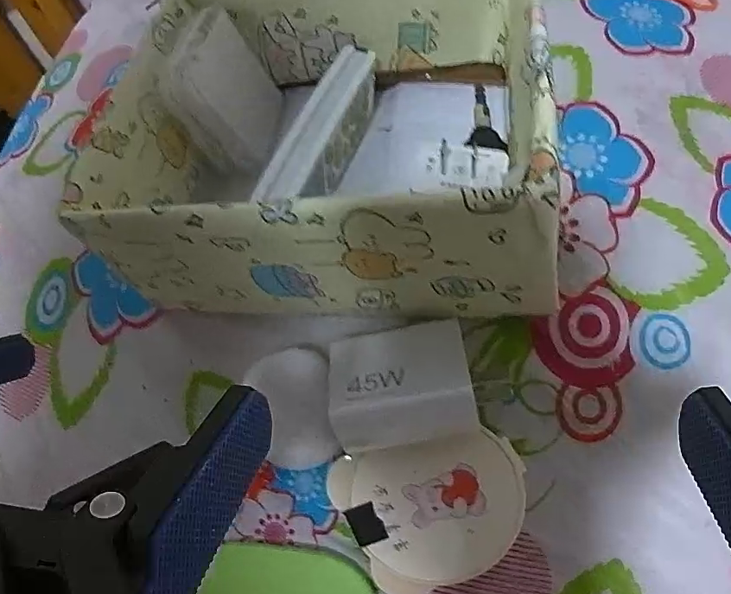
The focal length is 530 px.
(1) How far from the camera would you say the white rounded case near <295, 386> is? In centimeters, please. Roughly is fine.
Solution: 23 cm
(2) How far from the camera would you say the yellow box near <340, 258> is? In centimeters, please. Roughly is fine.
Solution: 19 cm
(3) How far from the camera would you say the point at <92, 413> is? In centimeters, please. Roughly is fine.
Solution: 27 cm
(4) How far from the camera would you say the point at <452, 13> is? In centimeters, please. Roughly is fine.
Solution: 24 cm
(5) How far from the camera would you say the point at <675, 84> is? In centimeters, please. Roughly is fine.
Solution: 27 cm
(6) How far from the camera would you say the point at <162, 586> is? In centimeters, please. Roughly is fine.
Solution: 7 cm
